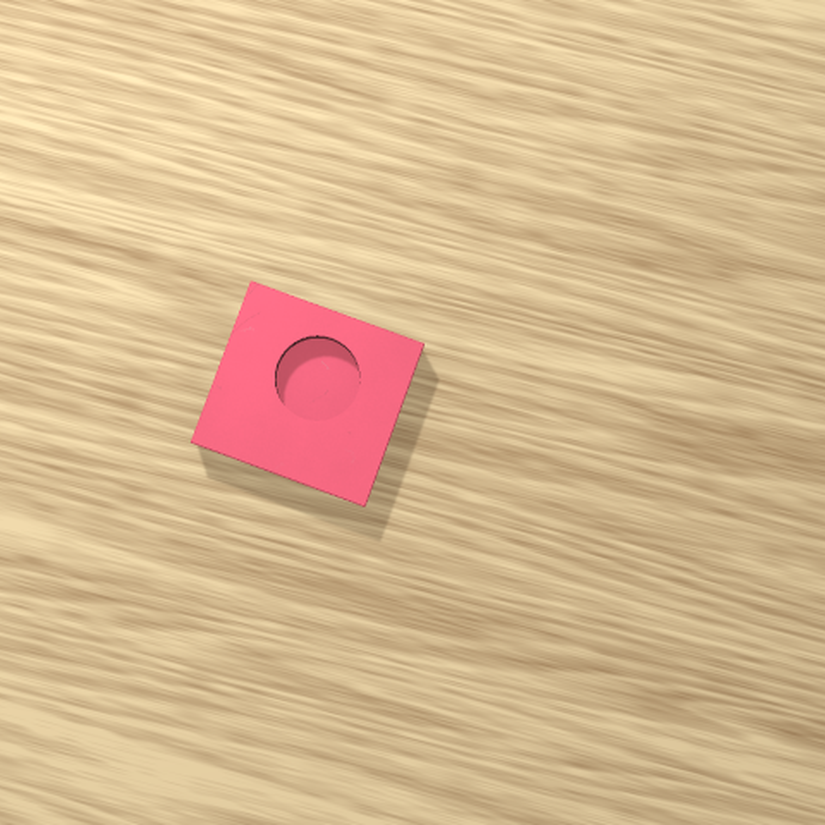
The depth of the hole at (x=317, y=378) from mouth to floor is 7 mm.
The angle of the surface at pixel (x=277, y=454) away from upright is 90°.
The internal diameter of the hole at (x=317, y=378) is 29 mm.
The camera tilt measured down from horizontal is 85°.
